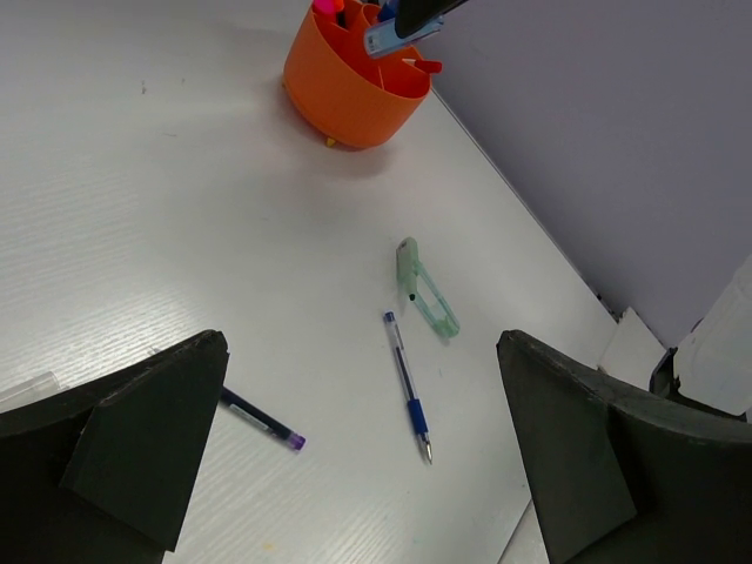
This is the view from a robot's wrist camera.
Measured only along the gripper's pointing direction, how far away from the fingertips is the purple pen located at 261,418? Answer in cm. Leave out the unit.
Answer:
4.7
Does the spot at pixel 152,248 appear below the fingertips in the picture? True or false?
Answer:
False
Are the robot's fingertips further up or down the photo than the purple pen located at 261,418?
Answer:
Up
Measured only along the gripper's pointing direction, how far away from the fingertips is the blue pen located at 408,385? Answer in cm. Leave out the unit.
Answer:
10.5
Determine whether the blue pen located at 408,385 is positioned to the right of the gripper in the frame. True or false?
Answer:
True
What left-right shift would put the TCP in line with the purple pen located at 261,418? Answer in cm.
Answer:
left by 7.4
